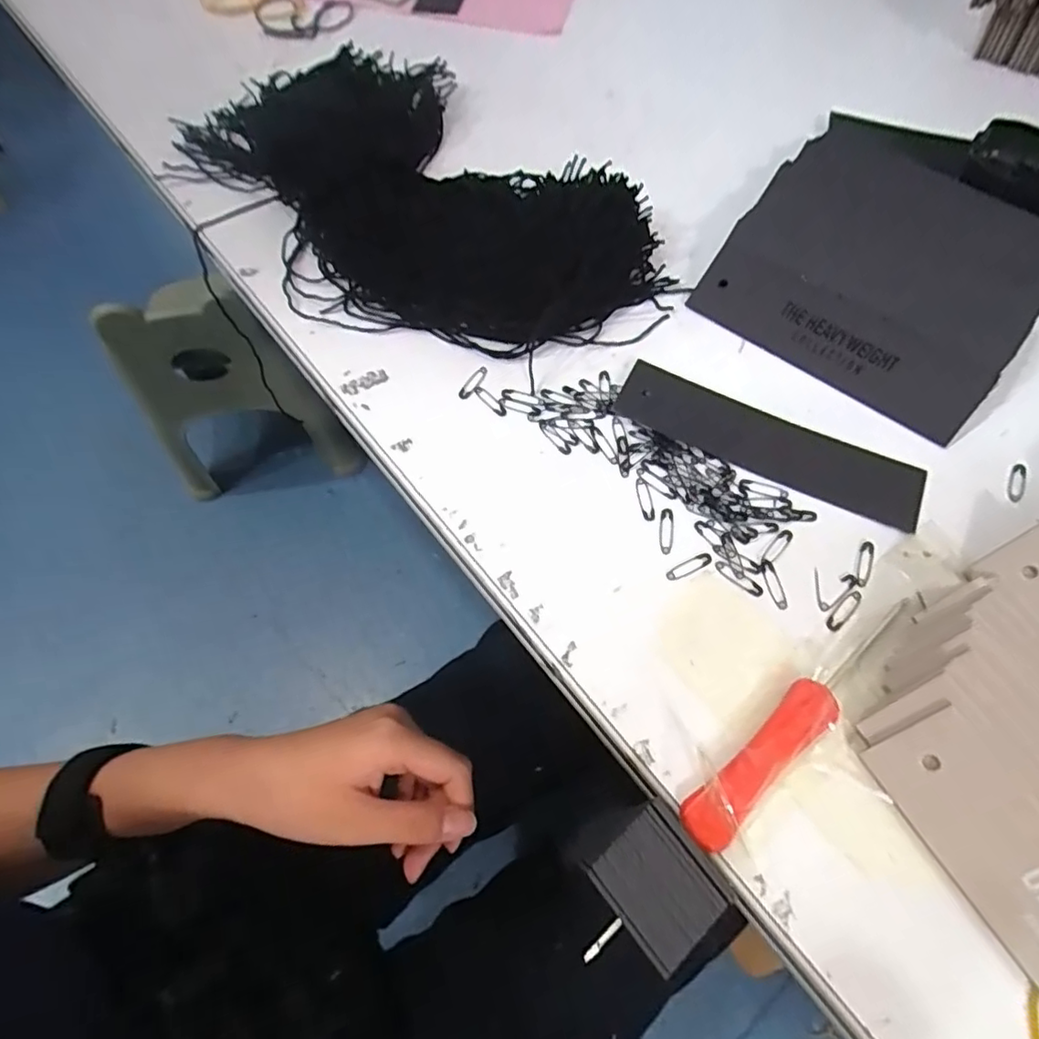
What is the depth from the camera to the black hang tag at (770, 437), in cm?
24.5
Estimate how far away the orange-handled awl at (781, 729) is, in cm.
19.4
